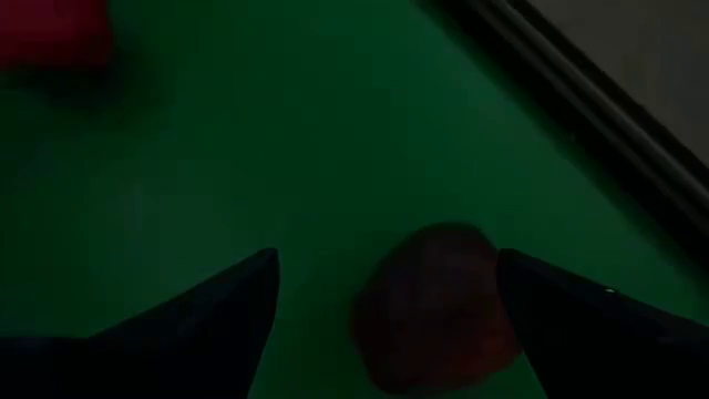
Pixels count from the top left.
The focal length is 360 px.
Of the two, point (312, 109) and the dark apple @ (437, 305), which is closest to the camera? I'd say the dark apple @ (437, 305).
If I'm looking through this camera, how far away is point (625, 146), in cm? About 21.3 cm.
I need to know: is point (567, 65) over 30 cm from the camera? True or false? false
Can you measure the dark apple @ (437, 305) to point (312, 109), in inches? Roughly 5.5 in.
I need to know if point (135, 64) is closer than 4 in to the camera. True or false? false
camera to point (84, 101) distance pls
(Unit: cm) That's 21.0 cm.
